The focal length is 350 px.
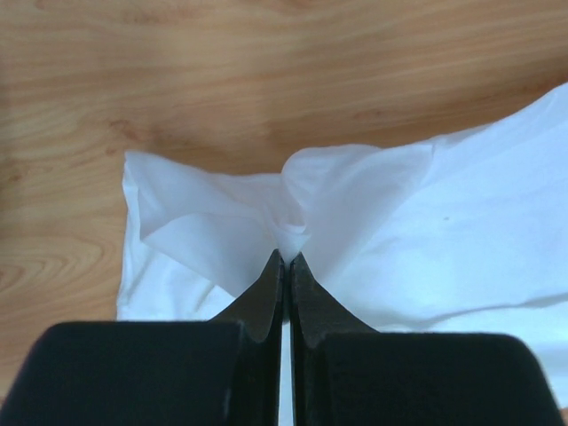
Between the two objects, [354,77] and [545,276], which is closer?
[354,77]

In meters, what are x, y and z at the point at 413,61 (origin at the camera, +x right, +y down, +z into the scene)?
(0.092, -0.115, 0.257)

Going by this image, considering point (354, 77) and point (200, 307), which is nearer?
point (354, 77)

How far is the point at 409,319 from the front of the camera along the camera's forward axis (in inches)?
11.94

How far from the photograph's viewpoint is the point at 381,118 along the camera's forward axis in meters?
0.27

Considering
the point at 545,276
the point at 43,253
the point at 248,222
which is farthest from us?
the point at 545,276

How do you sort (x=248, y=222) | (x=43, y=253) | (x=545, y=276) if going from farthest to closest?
(x=545, y=276) > (x=43, y=253) > (x=248, y=222)

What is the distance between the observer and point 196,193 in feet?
0.82

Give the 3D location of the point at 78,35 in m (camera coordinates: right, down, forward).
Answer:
(-0.149, -0.127, 0.242)

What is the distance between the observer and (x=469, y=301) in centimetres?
30.4

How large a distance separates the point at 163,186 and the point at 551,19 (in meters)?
0.31

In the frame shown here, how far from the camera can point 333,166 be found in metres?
0.26

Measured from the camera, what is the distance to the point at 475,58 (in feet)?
0.85

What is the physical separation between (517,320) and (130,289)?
1.115 feet

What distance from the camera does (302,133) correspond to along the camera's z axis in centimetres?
26.5

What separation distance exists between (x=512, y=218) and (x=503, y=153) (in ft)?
0.19

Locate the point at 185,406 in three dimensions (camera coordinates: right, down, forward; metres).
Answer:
(-0.009, 0.016, 0.029)

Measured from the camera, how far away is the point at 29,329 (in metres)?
0.29

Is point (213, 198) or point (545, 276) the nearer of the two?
point (213, 198)

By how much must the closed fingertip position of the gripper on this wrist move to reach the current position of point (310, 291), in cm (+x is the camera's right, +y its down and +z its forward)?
(0.7, 0.1, -5.0)

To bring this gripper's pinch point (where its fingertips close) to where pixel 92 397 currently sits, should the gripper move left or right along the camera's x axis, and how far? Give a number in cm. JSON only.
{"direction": "left", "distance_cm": 1.6}

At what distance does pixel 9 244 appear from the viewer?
27.4 cm

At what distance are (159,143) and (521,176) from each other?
0.948 feet

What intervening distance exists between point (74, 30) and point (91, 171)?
9.9 centimetres

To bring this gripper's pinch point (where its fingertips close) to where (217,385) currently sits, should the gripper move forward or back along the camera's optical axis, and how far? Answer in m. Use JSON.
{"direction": "back", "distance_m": 0.119}

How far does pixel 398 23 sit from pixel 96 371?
0.936 ft

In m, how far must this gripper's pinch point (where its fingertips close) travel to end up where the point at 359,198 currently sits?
0.13
